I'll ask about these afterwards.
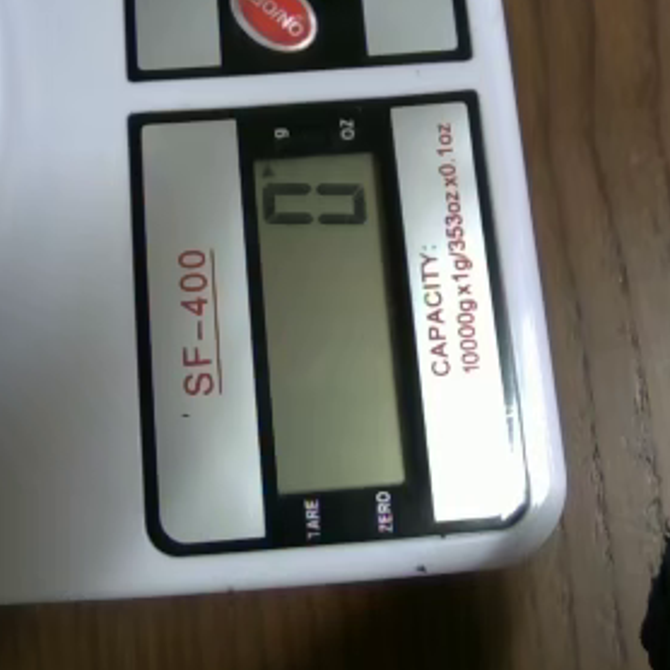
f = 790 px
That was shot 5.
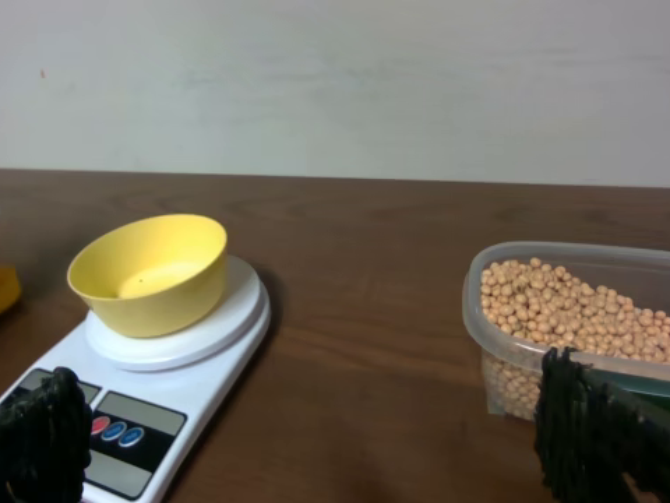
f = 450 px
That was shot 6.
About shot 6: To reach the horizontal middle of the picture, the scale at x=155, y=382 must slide right.
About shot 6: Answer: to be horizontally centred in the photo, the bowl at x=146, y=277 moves right.
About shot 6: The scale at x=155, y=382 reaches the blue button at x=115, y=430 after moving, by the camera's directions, 0.016 m left, 0.022 m down and 0.029 m back.
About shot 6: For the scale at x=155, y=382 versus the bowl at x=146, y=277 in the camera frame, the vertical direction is down.
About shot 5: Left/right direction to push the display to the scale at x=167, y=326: left.
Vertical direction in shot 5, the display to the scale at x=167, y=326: down.
